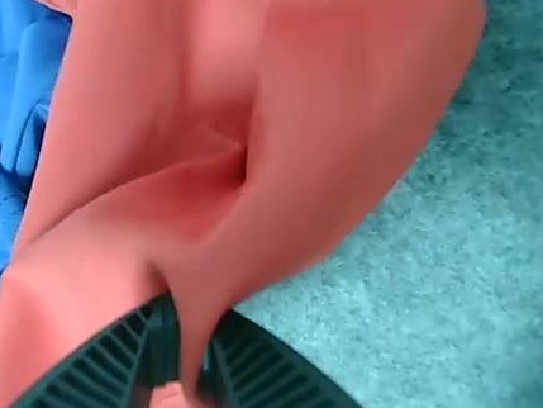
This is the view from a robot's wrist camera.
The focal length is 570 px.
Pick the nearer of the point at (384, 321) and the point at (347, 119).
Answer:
point at (347, 119)
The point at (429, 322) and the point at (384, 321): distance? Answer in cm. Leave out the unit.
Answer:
1.5
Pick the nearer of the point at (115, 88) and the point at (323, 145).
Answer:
point at (323, 145)
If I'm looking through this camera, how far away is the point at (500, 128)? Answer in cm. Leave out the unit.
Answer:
19.5
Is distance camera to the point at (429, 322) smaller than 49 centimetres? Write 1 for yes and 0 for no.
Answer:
1
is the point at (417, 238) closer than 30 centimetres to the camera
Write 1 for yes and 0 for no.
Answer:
1
